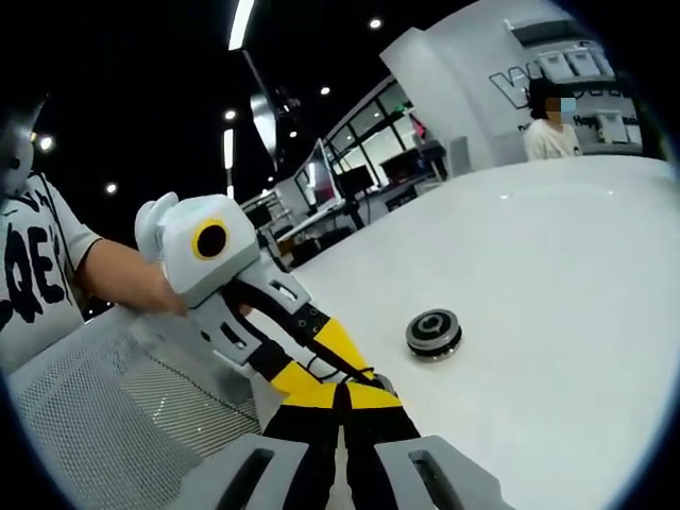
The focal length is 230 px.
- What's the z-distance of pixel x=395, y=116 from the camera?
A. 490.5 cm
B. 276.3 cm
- B
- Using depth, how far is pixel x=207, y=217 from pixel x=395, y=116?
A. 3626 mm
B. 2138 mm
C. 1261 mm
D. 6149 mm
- A
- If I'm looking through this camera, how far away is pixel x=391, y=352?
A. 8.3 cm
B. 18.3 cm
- B
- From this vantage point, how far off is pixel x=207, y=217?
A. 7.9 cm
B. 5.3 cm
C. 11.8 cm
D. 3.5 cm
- C
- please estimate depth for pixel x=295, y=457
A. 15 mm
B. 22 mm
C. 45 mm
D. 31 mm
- C
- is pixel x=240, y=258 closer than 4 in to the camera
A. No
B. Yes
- A
